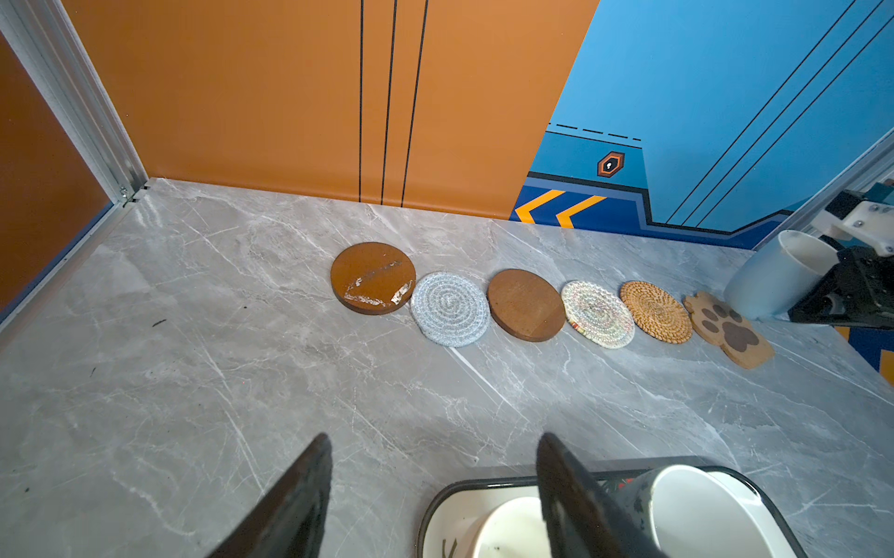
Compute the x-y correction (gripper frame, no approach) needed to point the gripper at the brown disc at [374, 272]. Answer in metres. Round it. Left: 0.08 m, then down: 0.09 m.
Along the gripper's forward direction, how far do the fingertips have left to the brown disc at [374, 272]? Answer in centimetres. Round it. 31 cm.
